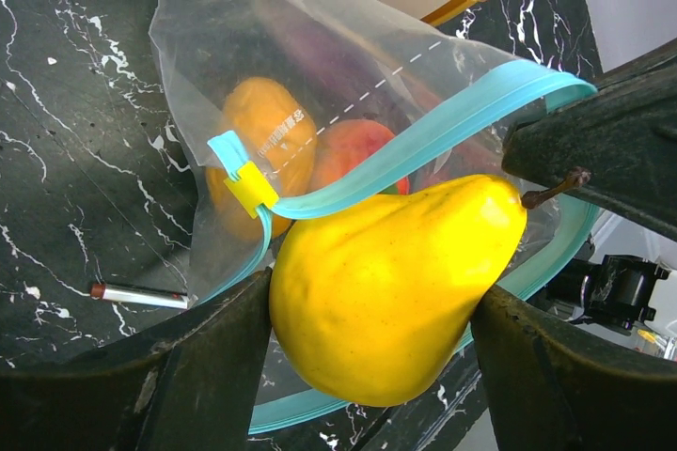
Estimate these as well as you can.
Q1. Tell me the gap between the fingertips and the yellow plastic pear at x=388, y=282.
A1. 1.4 inches

